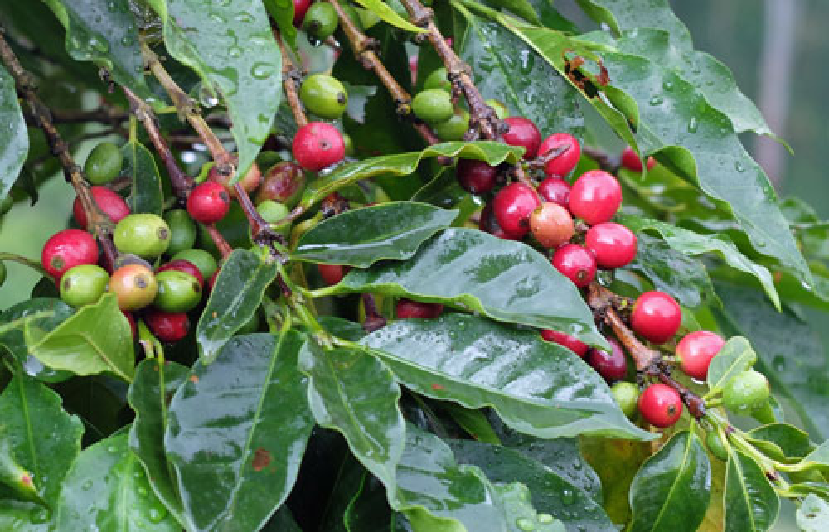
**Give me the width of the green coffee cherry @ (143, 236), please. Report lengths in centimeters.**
1.2

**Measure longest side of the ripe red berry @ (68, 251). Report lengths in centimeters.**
1.5

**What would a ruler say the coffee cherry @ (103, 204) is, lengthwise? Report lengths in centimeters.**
1.6

